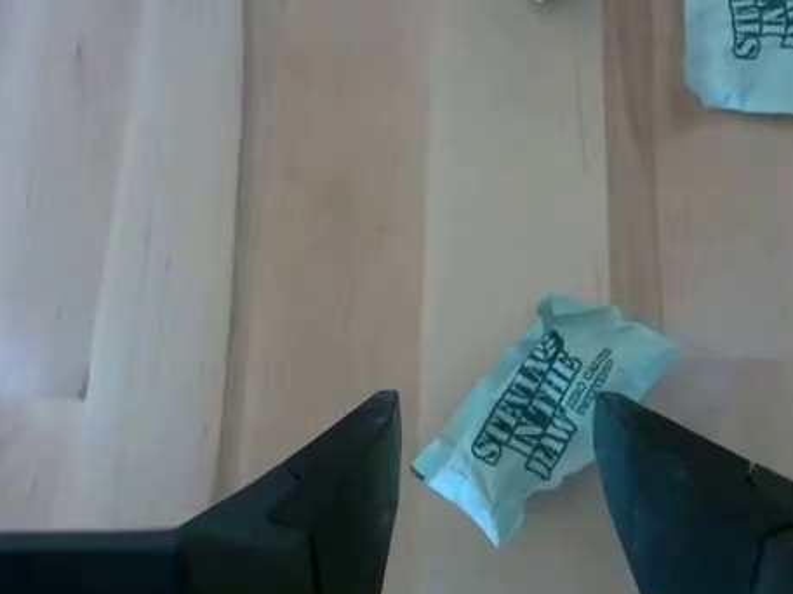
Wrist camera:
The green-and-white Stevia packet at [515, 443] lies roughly 1.2 cm from the fingertips.
